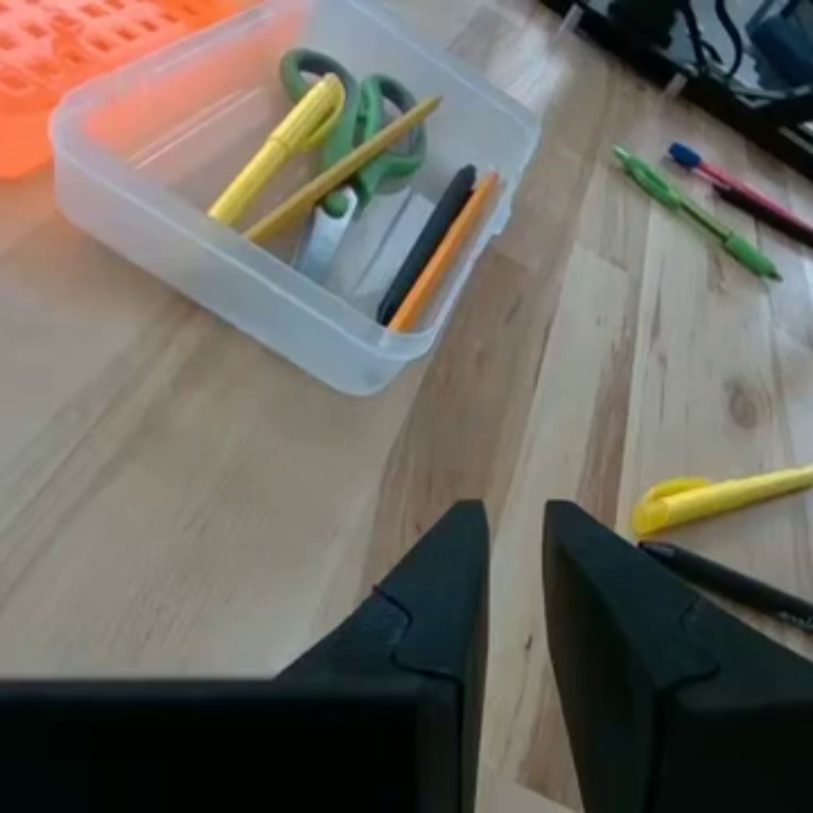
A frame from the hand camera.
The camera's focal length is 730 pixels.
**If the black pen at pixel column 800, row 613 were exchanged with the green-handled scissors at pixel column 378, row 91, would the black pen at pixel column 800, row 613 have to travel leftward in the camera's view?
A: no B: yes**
B

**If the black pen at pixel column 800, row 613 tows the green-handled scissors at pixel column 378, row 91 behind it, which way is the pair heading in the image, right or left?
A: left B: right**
B

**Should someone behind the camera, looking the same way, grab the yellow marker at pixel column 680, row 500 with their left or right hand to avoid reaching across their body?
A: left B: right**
B

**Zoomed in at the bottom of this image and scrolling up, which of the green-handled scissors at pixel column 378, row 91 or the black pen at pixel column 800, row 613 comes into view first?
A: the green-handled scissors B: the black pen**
B

